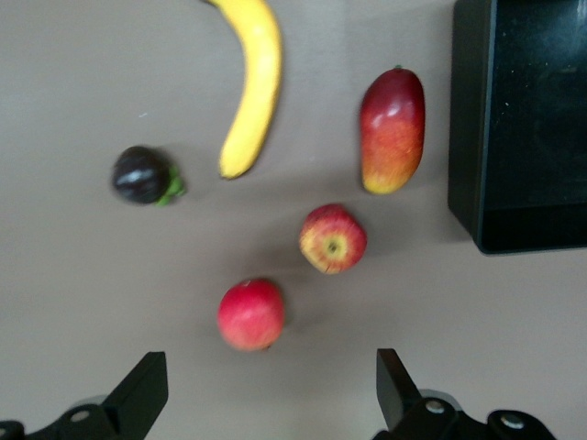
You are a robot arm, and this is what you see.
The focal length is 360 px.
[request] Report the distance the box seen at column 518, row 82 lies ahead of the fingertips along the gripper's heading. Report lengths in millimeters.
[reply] 215
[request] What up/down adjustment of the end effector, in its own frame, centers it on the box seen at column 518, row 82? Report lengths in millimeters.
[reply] 190 up
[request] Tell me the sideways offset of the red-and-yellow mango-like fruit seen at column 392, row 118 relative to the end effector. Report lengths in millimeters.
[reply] 97 right
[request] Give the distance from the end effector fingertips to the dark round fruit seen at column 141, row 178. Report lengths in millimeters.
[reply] 262
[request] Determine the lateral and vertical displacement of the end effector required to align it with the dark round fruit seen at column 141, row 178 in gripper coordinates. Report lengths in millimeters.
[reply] 145 left; 91 up
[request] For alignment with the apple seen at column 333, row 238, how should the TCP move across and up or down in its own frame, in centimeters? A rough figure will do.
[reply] 5 right; 3 up
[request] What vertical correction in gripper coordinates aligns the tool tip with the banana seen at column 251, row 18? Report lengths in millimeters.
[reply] 236 up
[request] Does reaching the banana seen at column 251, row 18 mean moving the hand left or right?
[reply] left
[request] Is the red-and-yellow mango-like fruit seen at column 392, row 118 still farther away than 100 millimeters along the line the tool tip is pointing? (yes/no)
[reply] Yes.
